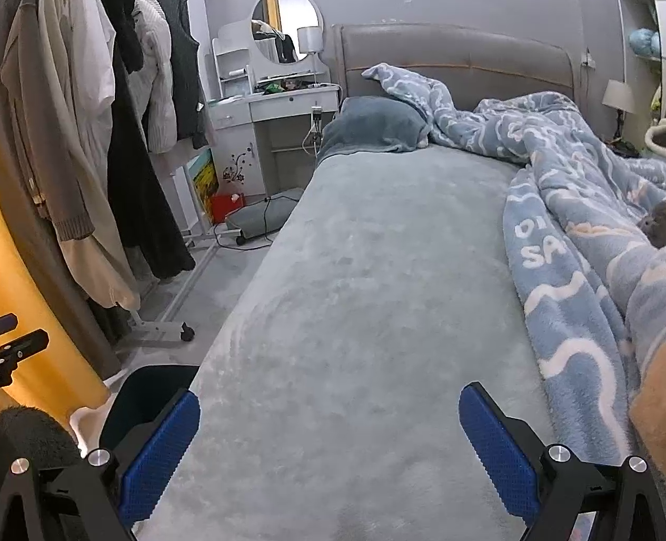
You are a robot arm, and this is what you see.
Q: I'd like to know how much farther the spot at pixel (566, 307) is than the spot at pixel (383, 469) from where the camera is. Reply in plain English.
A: It's 7.0 cm deeper.
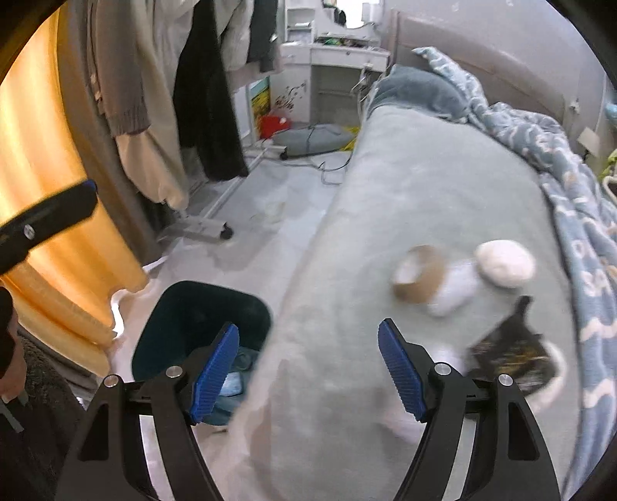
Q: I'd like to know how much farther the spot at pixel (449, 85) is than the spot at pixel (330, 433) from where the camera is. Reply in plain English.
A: It's 55.4 cm deeper.
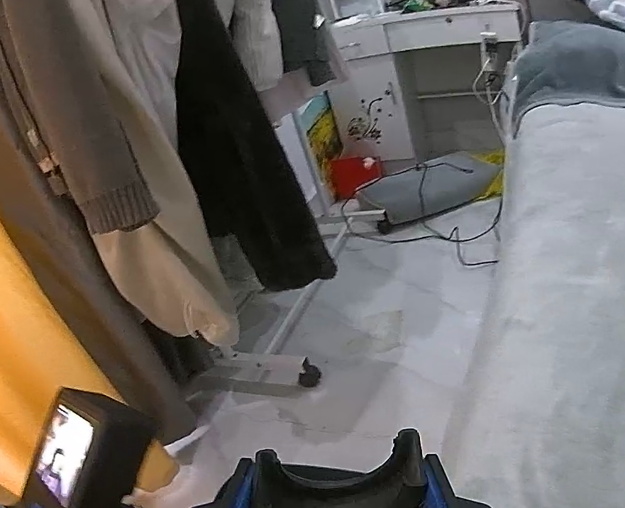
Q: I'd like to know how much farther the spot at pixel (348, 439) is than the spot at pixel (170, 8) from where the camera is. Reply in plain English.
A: It's 22.5 cm deeper.
